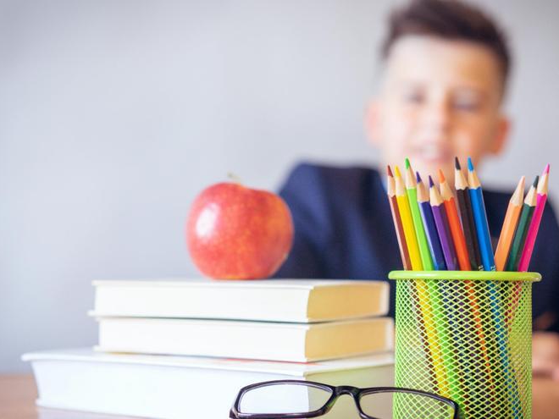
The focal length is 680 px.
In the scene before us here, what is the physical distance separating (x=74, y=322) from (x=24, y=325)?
0.08 metres

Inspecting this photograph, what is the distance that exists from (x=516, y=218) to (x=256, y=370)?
20 centimetres

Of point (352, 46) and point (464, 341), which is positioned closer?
point (464, 341)

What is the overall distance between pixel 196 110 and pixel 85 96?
0.64ft

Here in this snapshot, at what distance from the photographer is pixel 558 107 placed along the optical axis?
1.39 meters

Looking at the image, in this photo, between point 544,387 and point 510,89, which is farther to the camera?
point 510,89

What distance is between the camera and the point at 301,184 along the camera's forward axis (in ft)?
4.10

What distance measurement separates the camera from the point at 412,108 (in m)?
1.34

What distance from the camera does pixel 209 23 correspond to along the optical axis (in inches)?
50.4

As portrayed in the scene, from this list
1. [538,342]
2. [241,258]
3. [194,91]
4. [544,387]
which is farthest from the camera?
[194,91]

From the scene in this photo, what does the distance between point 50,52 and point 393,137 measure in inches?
25.6

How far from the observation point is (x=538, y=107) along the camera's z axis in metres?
1.39

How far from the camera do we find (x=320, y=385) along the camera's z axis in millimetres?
425

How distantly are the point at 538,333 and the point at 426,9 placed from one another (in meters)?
0.66

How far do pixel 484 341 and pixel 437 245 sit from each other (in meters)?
0.06

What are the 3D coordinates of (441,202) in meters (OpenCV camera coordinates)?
(0.10, 0.00, 0.40)

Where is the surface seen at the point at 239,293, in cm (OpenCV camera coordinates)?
(-3, 6, 52)

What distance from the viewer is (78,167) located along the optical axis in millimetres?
1194

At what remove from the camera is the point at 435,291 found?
404 mm

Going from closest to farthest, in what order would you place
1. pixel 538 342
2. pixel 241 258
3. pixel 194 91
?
pixel 241 258 → pixel 538 342 → pixel 194 91

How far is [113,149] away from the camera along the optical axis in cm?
121

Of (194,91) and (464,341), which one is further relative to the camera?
(194,91)

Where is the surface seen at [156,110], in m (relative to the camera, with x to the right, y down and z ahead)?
(-0.22, -0.18, 1.24)
